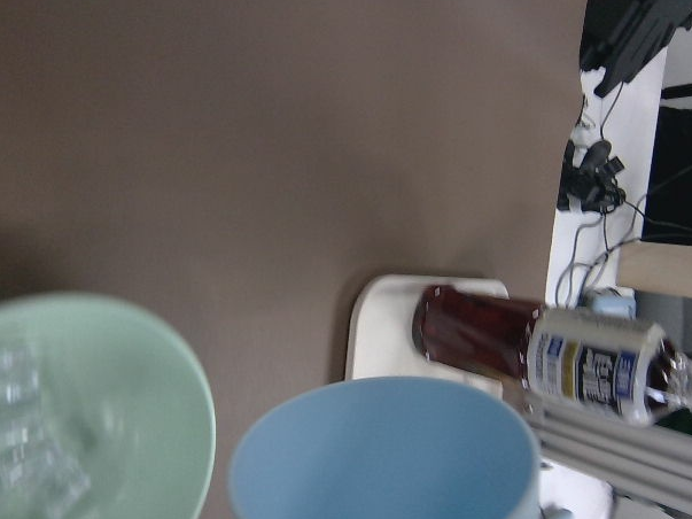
[request] Who's closer to the camera, the point at (620,377) or the point at (362,214)?
[reply] The point at (620,377)
[request] Who's closer to the camera, the point at (442,334) or the point at (290,276)?
[reply] The point at (290,276)
[request] Who's closer to the camera, the point at (98,165) or the point at (525,201)?
[reply] The point at (98,165)
[request] Judge whether the point at (176,184) lies more than 20 inches away from the camera. Answer yes or no.
[reply] No
